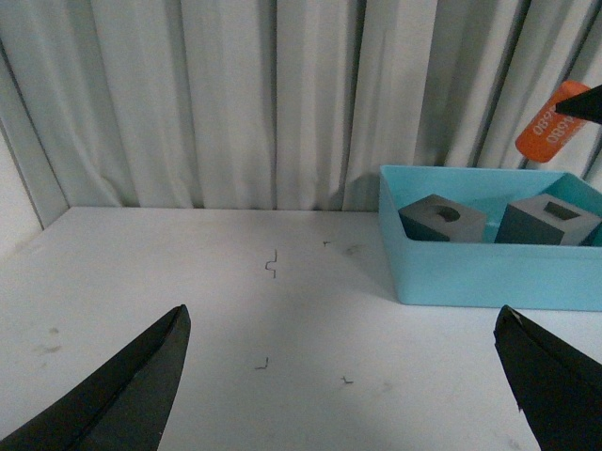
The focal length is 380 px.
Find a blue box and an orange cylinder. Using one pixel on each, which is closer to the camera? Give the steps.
Blue box: at (435, 272), depth ≈ 44.5 cm
Orange cylinder: at (550, 129), depth ≈ 36.3 cm
Comparison: 36.3 < 44.5
Closer: orange cylinder
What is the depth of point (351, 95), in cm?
57.4
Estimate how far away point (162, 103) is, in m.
0.57
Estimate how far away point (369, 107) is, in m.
0.57
